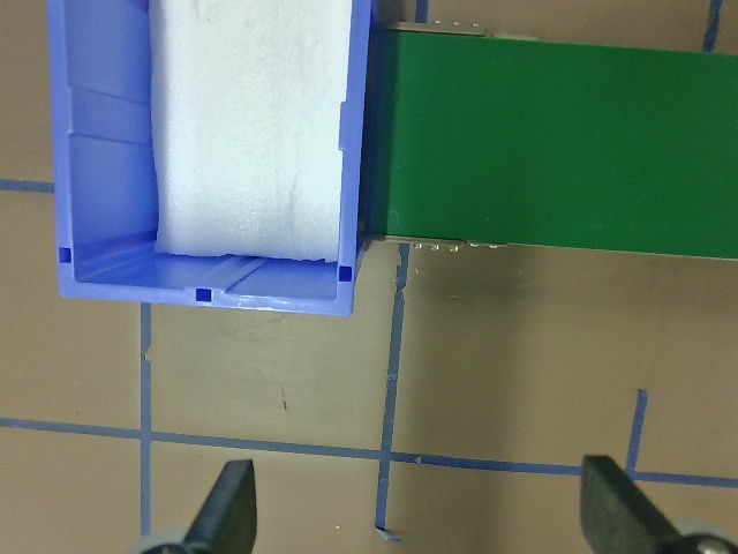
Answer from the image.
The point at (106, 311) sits 20.2 in from the camera.
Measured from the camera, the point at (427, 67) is 15.4 in away.
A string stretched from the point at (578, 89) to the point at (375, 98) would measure 5.9 in.
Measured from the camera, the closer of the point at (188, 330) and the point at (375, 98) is the point at (375, 98).
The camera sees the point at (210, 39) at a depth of 16.9 in.
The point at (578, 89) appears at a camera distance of 15.4 in.
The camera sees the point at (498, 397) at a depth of 20.3 in.
